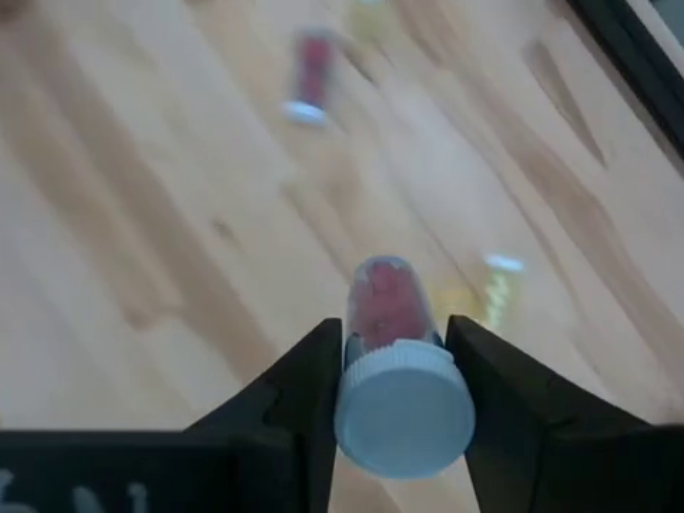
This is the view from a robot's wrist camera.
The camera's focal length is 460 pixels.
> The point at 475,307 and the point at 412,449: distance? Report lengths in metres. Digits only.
0.265
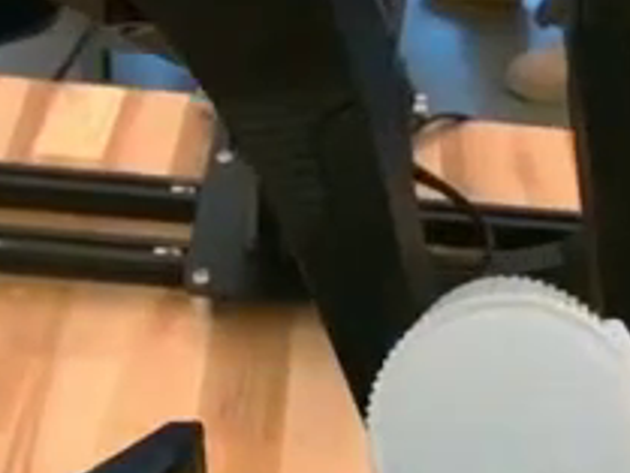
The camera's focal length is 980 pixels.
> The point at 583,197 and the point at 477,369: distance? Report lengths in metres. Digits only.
0.028
